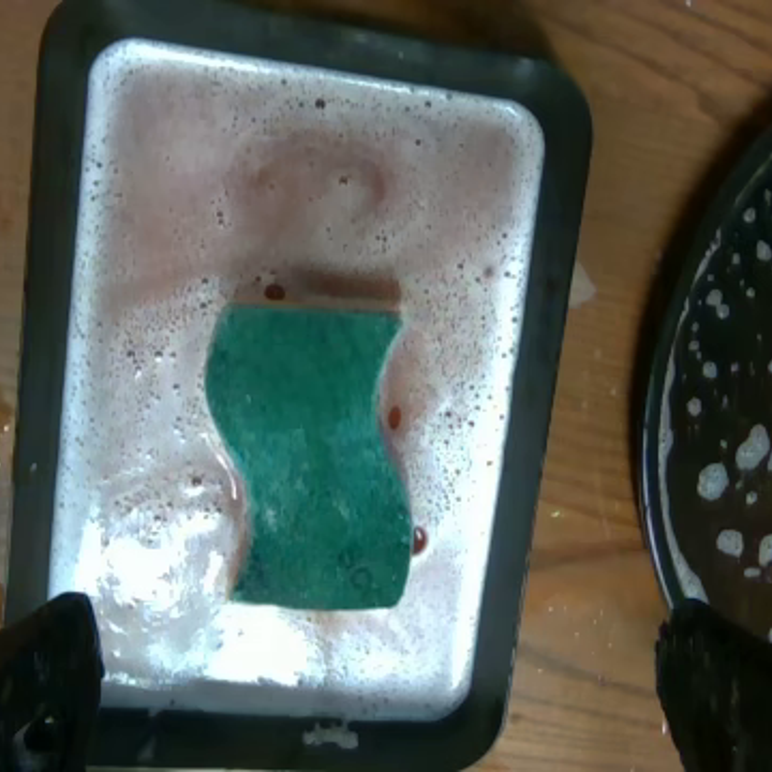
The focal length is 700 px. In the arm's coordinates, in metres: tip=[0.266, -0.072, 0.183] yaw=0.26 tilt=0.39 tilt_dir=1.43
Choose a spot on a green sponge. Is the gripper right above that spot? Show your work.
Green sponge: pixel (297, 357)
Where the gripper would land: (308, 434)
Offset right in the picture ≈ -0.005 m
Offset up in the picture ≈ 0.028 m
Picture right, in the arm's axes = (cos(yaw), sin(yaw)) = (cos(0.26), sin(0.26)) = (0.966, 0.257)
Picture up, in the arm's axes = (-sin(yaw), cos(yaw)) = (-0.257, 0.966)
Move = offset right * picture right + offset up * picture up = -0.005 * (0.966, 0.257) + 0.028 * (-0.257, 0.966) = (-0.012, 0.026) m
New position = tip + move = (0.266, -0.072) + (-0.012, 0.026) = (0.254, -0.046) m
Distance to move = sqrt((-0.012)^2 + 0.026^2) = 0.029 m
Lined up (within 0.02 m)? 0.029 >= 0.02, so no
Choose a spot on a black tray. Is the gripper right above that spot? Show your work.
Black tray: pixel (172, 738)
Where the gripper would land: (308, 434)
Offset right in the picture ≈ -0.053 m
Offset up in the picture ≈ -0.120 m
Picture right, in the arm's axes = (cos(yaw), sin(yaw)) = (cos(0.26), sin(0.26)) = (0.966, 0.257)
Picture up, in the arm's axes = (-sin(yaw), cos(yaw)) = (-0.257, 0.966)
Move = offset right * picture right + offset up * picture up = -0.053 * (0.966, 0.257) + (-0.120) * (-0.257, 0.966) = (-0.020, -0.130) m
New position = tip + move = (0.266, -0.072) + (-0.020, -0.130) = (0.246, -0.202) m
Distance to move = sqrt((-0.020)^2 + (-0.130)^2) = 0.132 m
Lined up (within 0.02 m)? 0.132 >= 0.02, so no
